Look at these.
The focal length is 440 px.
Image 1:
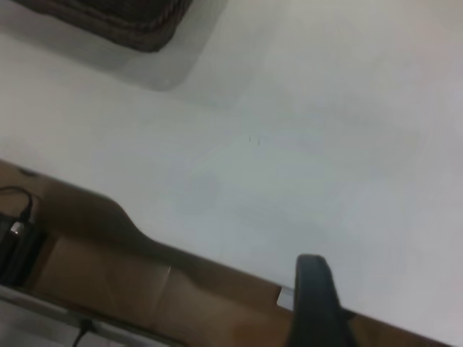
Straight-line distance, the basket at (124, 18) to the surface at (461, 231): 14.5 inches.
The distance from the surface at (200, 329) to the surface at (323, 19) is 40.6 inches.
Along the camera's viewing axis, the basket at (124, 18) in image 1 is 14.8 inches out.
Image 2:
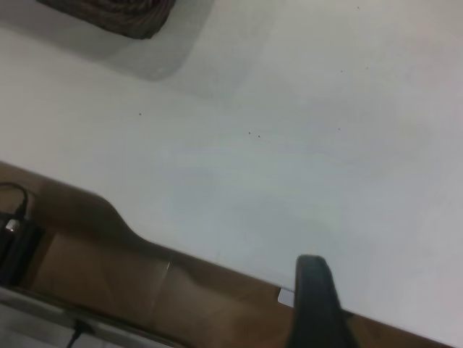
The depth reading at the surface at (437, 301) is 15.4 inches.
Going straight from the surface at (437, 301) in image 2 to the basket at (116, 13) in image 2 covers 14.3 inches.
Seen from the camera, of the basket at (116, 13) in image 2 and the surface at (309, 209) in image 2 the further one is the surface at (309, 209) in image 2.
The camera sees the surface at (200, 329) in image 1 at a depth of 50.8 inches.
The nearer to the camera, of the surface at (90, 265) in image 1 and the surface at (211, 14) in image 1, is the surface at (211, 14) in image 1.
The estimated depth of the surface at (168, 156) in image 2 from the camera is 16.5 inches.
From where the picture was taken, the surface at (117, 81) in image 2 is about 17.1 inches away.
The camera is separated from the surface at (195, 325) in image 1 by 50.9 inches.
